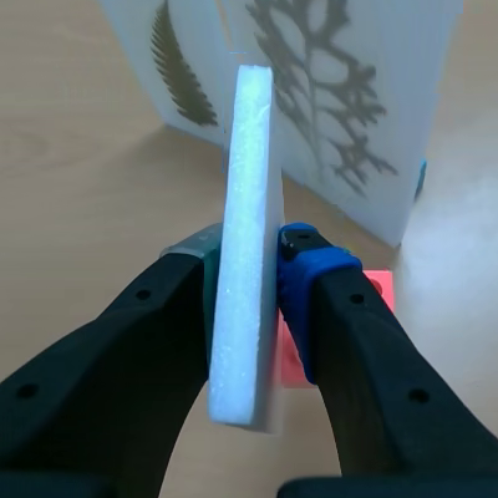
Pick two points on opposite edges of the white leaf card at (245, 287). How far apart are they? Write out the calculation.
Actual size: about 7.0 cm
Opposite edges: (243, 426), (250, 66)
Size in the image = sqrt((250 - 243)^2 + (426 - 66)^2) = 360 px
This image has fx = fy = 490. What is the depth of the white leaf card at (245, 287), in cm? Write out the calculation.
Distance from the camera = focal length * actual size / size in the image = 490 * 7.0 / 360 = 9.5 cm
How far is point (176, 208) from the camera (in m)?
0.255
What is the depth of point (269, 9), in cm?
16.5
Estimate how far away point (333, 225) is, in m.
0.241
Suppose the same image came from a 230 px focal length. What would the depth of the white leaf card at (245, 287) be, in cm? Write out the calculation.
Distance from the camera = focal length * actual size / size in the image = 230 * 7.0 / 360 = 4.5 cm
